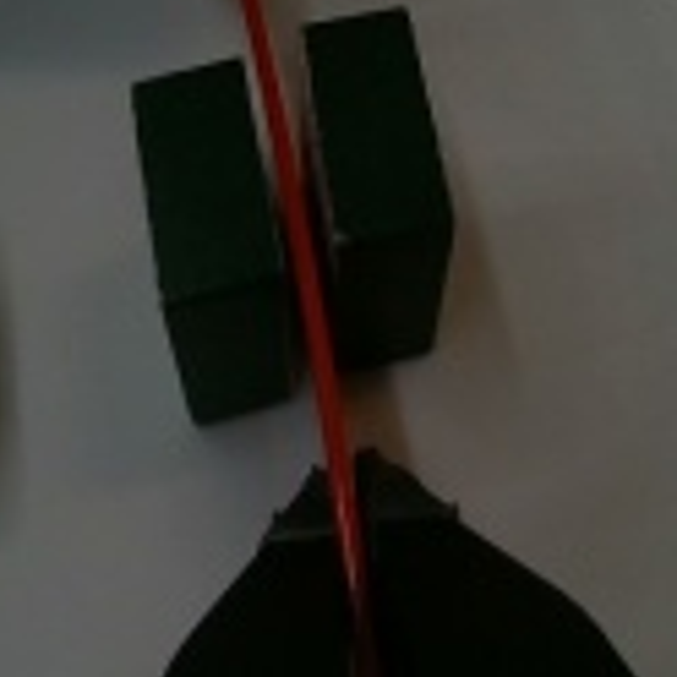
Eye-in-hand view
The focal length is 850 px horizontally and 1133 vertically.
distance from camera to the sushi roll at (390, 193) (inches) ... 5.3
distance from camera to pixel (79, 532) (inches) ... 5.9
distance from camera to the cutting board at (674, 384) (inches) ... 6.3
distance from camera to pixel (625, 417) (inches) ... 6.2
